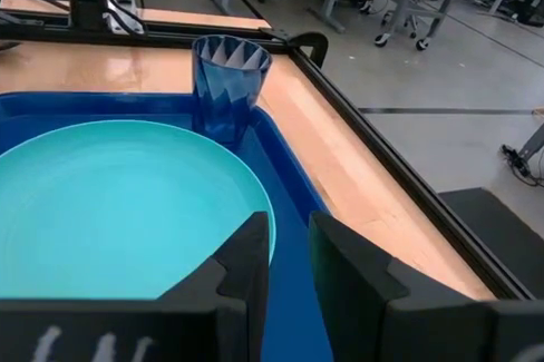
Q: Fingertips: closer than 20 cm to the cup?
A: No
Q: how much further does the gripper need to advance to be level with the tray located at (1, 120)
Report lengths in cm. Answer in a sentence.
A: The gripper's remaining advance to be level with the tray is 28.6 cm.
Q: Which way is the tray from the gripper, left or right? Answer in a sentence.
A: From the hand's current position, the tray is to the left.
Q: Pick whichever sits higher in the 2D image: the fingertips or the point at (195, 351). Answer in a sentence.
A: The fingertips are higher in the 2D image.
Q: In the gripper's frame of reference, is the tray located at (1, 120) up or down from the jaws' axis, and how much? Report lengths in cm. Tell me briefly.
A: Move 3.8 cm down.
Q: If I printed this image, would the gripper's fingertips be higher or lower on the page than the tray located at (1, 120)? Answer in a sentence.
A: In the image, the gripper's fingertips appear lower than the tray located at (1, 120).
